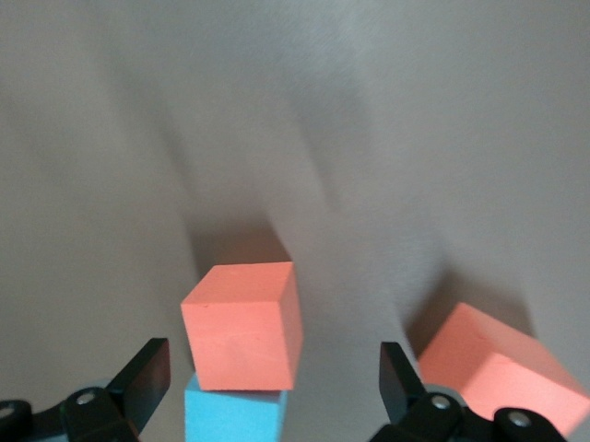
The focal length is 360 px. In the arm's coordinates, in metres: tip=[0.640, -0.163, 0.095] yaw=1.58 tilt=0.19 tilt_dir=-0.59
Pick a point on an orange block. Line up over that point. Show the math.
Orange block: pixel (245, 325)
Where the gripper would land: (291, 303)
Offset right in the picture ≈ -0.025 m
Offset up in the picture ≈ -0.008 m
Picture right, in the arm's axes = (cos(yaw), sin(yaw)) = (cos(1.58), sin(1.58)) = (-0.009, 1.000)
Picture up, in the arm's axes = (-sin(yaw), cos(yaw)) = (-1.000, -0.009)
Move = offset right * picture right + offset up * picture up = -0.025 * (-0.009, 1.000) + (-0.008) * (-1.000, -0.009) = (0.008, -0.025) m
Target = tip + move = (0.640, -0.163) + (0.008, -0.025) = (0.648, -0.188) m
Distance to move = sqrt(0.008^2 + (-0.025)^2) = 0.026 m
Lined up before the move (within 0.02 m)? 0.026 >= 0.02, so no
